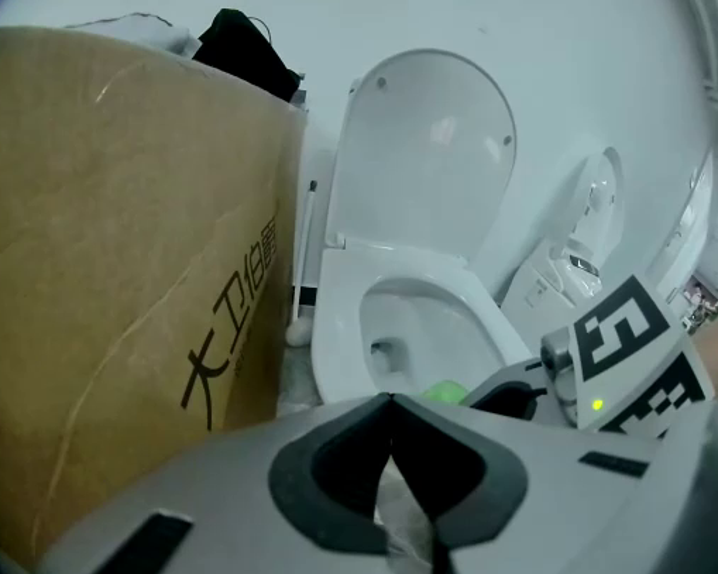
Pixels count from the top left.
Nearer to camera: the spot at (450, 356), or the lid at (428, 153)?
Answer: The lid at (428, 153)
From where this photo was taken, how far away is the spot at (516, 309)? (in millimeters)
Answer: ~787 mm
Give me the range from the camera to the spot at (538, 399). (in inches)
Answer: ~4.4 in
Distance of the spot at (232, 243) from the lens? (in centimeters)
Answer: ~21.8 cm
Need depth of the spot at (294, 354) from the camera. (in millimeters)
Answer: ~669 mm
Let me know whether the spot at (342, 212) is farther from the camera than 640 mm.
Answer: No
